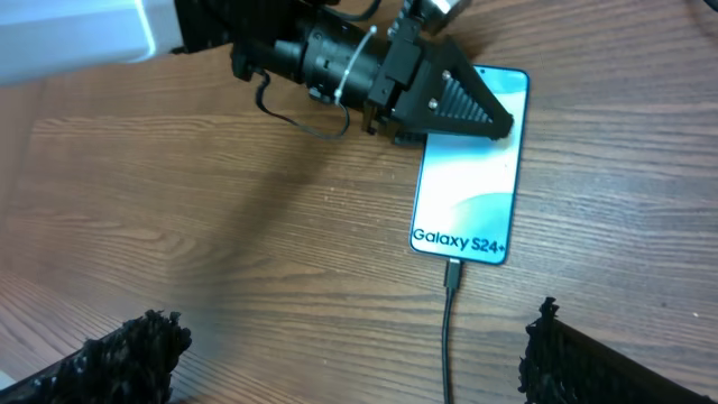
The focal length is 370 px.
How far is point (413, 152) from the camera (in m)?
0.336
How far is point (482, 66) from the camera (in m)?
0.314
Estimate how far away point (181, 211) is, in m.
0.463
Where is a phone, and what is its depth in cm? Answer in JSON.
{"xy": [469, 164], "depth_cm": 30.2}
